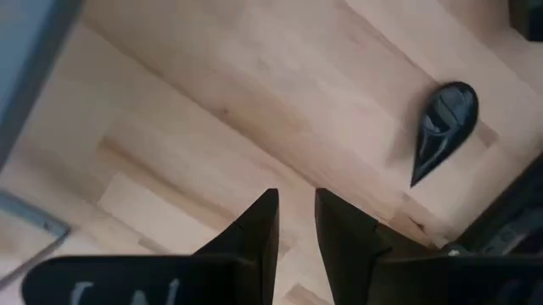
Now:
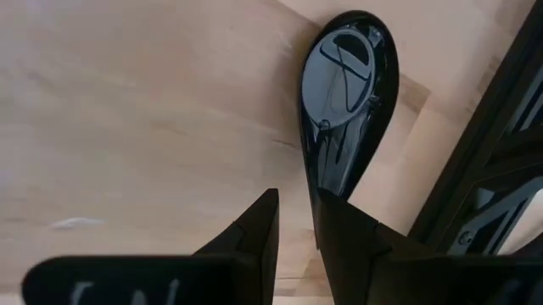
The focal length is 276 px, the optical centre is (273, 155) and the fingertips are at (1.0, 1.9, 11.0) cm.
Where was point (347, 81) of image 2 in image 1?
[446, 115]
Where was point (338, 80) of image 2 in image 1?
[443, 114]
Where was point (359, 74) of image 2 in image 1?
[453, 114]
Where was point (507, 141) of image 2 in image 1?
out of view
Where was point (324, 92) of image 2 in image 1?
[434, 117]
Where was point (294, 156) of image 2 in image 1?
[408, 146]
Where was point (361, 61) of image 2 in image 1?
[457, 107]
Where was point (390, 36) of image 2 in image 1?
[478, 96]
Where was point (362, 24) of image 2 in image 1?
[462, 88]
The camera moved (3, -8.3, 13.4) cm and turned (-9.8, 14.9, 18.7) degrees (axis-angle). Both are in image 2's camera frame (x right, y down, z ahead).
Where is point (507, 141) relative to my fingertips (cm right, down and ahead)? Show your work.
Match in image 1: out of view, so can't triangulate
Estimated depth ≈ 15.1 cm
Right of the camera ≈ 13.0 cm
Down from the camera ≈ -0.8 cm
Offset = (right, down, depth) − fingertips = (13.0, -0.8, 15.1) − (1.0, 1.9, 11.0) = (12.0, -2.7, 4.1) cm
If I closed now, would that point be between the fingertips? no
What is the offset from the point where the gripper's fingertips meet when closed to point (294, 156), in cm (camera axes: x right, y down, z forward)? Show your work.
Match in image 1: (408, 146)
Lens distortion: small
With the camera's turn undone = (408, 146) rotated by (9.8, -14.9, -18.7) degrees = (315, 72)
Shift in y = 72 − 156 = -84 px
Pixels from centre = 72 − 155 = -83 px
Depth = (focal length × move down − pixels from centre × move ahead) ÷ shift = (276 × (-8.3) − (-83) × 13.4) ÷ (-84) = (-2290.8 − (-1112.2)) ÷ (-84) = -1178.6 ÷ (-84) = 14.0 cm
Right of the camera = (x − centre x) × depth ÷ focal length = (294 − 273) × 14.0 ÷ 276 = 1.1 cm
Down from the camera = (y − centre y) × depth ÷ focal length = (156 − 155) × 14.0 ÷ 276 = 0.1 cm
Offset = (right, down, depth) − fingertips = (1.1, 0.1, 14.0) − (1.0, 1.9, 11.0) = (0.1, -1.8, 3.0) cm
If I closed now, would that point be between the fingertips? no
